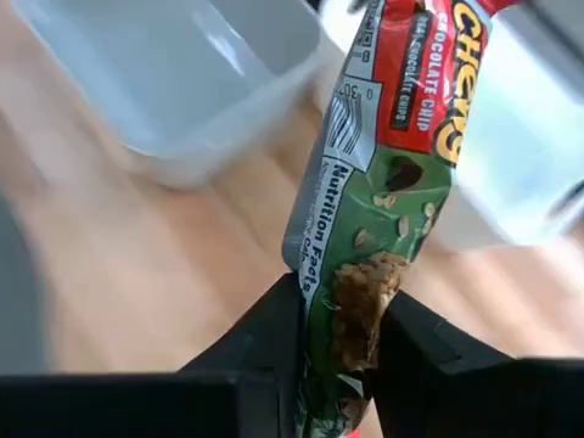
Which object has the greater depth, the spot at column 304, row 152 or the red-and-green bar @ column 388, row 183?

the spot at column 304, row 152

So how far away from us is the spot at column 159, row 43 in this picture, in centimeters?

about 30.7 centimeters

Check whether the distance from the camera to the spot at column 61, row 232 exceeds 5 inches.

yes

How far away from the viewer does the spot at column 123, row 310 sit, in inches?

about 10.1 inches

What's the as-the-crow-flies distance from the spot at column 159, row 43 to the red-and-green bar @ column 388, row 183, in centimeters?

about 28.9 centimeters

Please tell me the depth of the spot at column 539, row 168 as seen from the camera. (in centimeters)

about 32.0 centimeters

